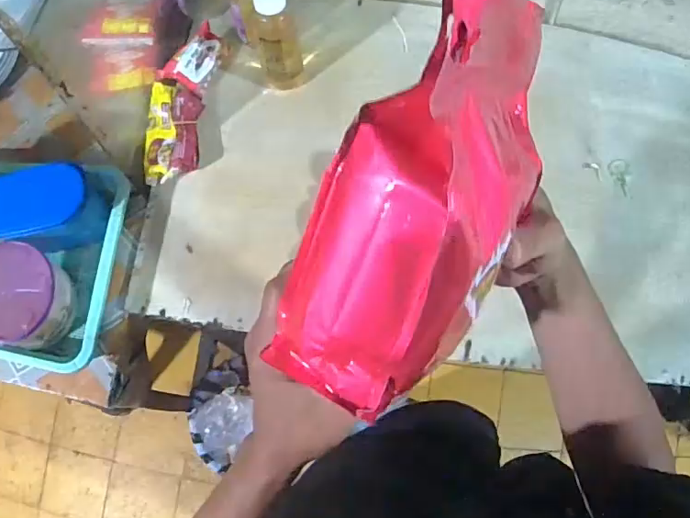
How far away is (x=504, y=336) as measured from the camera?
0.70 meters

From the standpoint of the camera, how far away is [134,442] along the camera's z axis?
4.518 ft

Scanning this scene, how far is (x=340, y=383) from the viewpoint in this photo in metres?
0.28

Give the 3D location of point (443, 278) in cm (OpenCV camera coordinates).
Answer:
(4.1, 0.8, 23.4)

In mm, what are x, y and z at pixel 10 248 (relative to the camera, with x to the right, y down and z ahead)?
(-435, -16, 652)

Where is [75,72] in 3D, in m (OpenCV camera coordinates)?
(-0.410, -0.301, 0.784)

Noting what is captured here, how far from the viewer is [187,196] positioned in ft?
2.58

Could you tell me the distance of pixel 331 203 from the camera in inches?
9.67

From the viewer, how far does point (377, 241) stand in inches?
9.41

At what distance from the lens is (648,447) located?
0.39 meters

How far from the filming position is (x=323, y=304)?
0.27 m

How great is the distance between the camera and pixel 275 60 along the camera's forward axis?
2.405 feet
